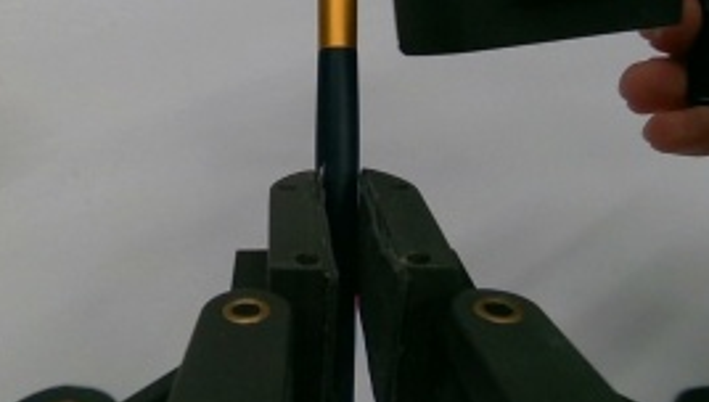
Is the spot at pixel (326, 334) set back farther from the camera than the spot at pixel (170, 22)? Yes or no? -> no
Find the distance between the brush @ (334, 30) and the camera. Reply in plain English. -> 0.093 meters or so.
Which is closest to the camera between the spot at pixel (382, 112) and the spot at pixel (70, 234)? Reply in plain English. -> The spot at pixel (70, 234) is closest.
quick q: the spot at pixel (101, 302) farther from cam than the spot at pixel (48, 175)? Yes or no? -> no
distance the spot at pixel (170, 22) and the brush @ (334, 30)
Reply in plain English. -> Around 0.254 meters.
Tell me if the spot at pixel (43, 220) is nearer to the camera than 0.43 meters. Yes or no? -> yes
